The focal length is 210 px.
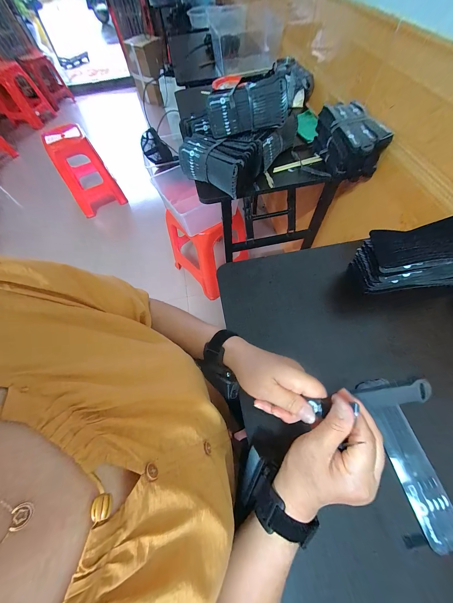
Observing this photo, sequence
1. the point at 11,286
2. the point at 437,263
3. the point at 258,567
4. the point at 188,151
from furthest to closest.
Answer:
the point at 188,151 → the point at 437,263 → the point at 258,567 → the point at 11,286

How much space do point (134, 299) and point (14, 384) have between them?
0.166m

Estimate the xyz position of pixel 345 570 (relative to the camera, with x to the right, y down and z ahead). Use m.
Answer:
(0.212, 0.477, 0.373)

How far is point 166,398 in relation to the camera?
0.219 meters

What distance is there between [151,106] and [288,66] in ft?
5.489

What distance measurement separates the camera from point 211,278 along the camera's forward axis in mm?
1162

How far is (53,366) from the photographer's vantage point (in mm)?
164

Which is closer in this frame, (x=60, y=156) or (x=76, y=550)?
(x=76, y=550)

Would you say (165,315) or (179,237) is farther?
(179,237)

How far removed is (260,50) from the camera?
1085 mm

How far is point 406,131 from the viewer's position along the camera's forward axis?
0.487 metres

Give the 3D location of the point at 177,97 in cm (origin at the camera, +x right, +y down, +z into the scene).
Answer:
(-22.1, -91.5, 94.4)

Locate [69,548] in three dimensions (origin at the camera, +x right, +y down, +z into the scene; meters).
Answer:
(-0.096, 0.152, 0.130)

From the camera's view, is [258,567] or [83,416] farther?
[258,567]

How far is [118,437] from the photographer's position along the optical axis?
0.576ft

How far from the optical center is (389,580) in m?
0.340

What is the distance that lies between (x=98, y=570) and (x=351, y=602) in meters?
0.476

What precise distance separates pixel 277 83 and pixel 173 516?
78.4cm

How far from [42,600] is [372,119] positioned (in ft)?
2.913

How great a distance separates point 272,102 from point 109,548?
78.4cm

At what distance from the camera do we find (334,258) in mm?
480

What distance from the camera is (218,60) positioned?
1.017m

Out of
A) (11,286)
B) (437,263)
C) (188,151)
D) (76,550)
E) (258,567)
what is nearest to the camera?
(76,550)
